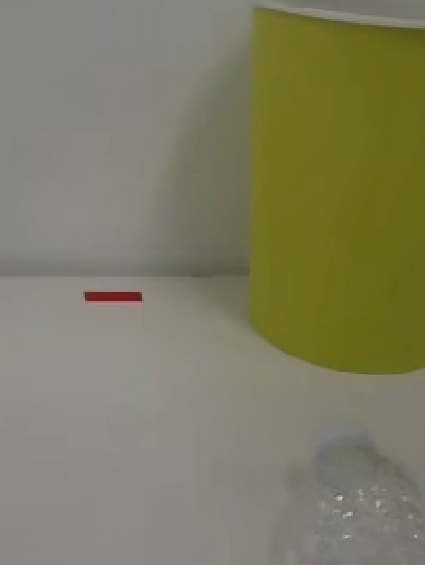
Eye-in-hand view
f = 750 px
Between the spot at pixel (x=109, y=440) and the spot at pixel (x=93, y=272), the one that comes first in depth is the spot at pixel (x=109, y=440).
From the lens, the spot at pixel (x=408, y=0) is about 23.1in away.
The distance from the camera to the spot at pixel (x=219, y=349) is 21.7in.
From where the picture was taken, the spot at pixel (x=283, y=399) is about 19.6in away.
